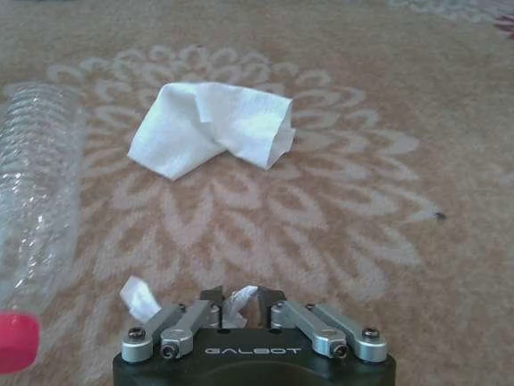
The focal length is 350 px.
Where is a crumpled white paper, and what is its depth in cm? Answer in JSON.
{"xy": [210, 126], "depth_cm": 30.3}
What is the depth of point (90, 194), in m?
0.281
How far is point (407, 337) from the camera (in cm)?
21.2
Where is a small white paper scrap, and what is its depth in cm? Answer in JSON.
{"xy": [240, 303], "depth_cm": 20.9}
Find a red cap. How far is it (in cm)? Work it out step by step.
Location: (0, 343)
Edge pixels: (0, 312), (0, 373)
Span in pixels = 373 - 312 = 61 px
True span ≈ 2.8 cm
Distance = focal length * true span / span in pixels = 350 * 2.8 / 61 = 16.1 cm
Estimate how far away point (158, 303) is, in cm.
21.8
